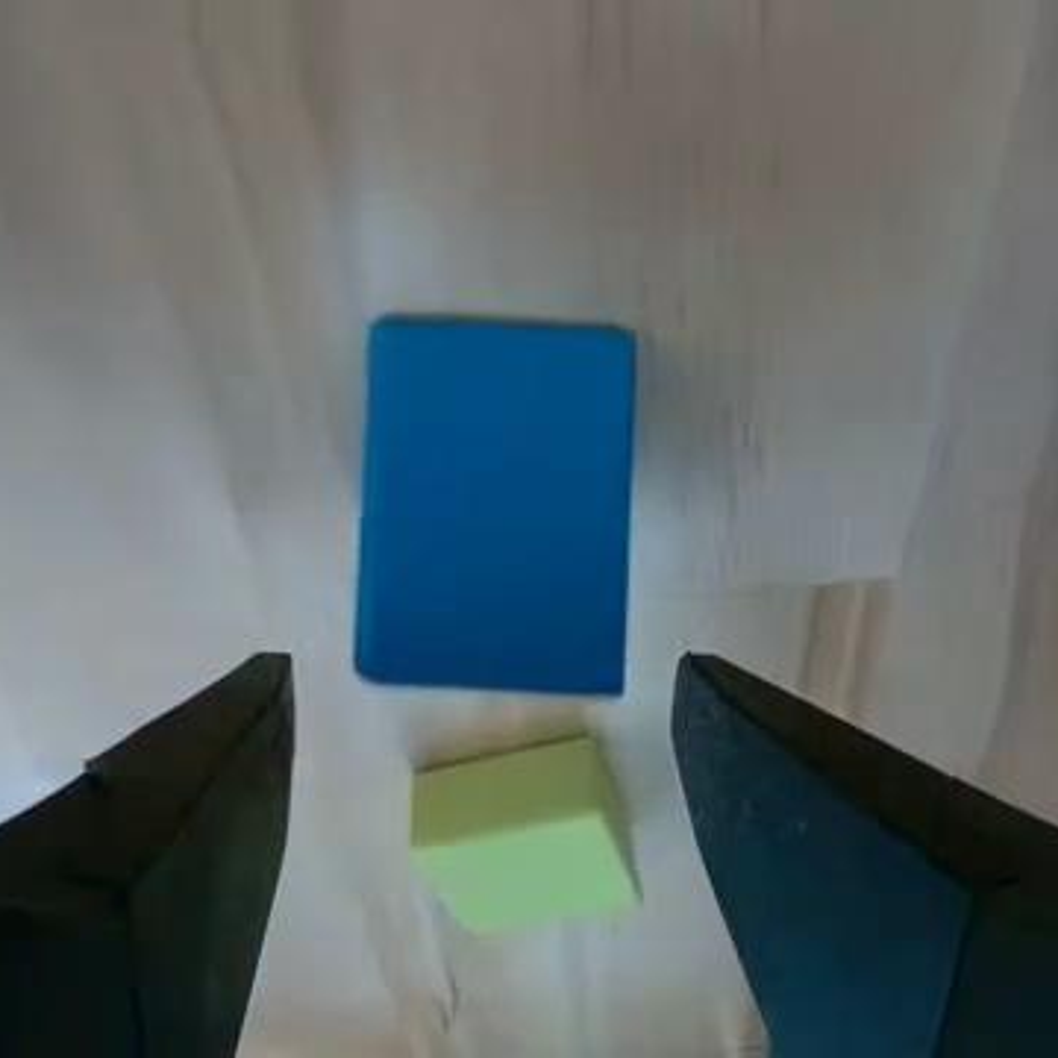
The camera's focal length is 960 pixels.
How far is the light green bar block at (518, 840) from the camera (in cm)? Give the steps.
Actual size ≈ 3.3 cm
Opposite edges: (415, 861), (623, 820)
Apparent size = √((623 − 415)² + (861 − 820)²) = 212 px
Distance = focal length × actual size / apparent size = 960 × 3.3 / 212 = 14.9 cm
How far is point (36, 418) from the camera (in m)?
0.117
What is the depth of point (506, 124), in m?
0.094
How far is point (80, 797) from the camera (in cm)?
7.0
